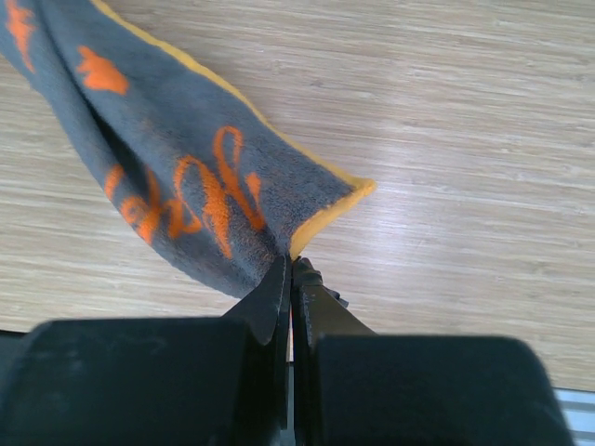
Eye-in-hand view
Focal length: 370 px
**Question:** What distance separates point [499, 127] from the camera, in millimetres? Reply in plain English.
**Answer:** Somewhere near 300mm.

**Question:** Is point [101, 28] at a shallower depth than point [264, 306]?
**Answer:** no

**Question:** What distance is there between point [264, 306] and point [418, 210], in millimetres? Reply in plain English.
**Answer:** 246mm or so.

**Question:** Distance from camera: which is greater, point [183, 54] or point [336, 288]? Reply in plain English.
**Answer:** Point [336, 288], by depth.

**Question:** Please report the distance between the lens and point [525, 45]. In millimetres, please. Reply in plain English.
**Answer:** It's about 290mm away.

